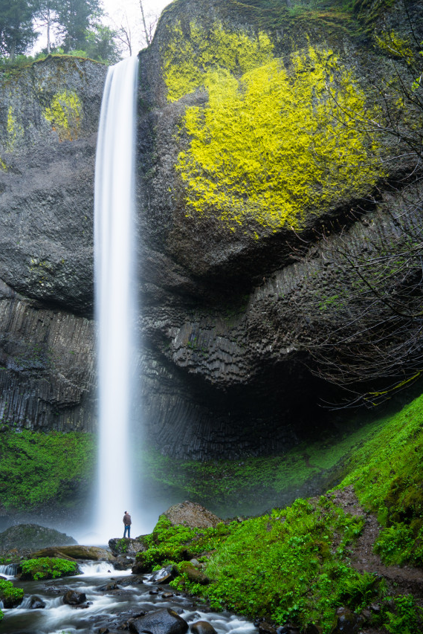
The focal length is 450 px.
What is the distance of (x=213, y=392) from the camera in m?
18.0

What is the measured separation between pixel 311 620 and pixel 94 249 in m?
15.8

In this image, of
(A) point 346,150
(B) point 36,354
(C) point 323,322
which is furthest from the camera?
(B) point 36,354

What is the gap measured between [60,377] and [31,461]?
11.5 feet

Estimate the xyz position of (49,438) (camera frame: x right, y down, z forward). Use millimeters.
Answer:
(-6536, 4888, 17788)

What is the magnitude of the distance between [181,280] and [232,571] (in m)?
11.9

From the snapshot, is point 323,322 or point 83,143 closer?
point 323,322

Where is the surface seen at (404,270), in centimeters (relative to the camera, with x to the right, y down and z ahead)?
(240, -57, 569)

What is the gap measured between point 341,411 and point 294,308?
196 inches

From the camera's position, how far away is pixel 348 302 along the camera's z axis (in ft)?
20.9

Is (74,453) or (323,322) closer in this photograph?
(323,322)

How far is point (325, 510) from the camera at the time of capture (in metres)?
7.57

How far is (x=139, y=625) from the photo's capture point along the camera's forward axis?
5911mm

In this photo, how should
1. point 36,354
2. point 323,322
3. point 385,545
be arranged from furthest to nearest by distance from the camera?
point 36,354 > point 323,322 > point 385,545

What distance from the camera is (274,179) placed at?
16.0m

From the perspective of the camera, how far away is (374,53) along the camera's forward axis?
1623 centimetres

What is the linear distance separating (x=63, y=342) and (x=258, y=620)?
49.5 feet

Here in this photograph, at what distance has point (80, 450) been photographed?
17754 mm

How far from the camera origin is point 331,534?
6.89 m

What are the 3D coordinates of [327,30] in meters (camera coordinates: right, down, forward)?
(4.20, -10.42, 16.84)

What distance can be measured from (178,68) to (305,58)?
493 cm

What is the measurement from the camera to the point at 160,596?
7.29 meters

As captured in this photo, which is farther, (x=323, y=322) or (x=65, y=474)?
(x=65, y=474)
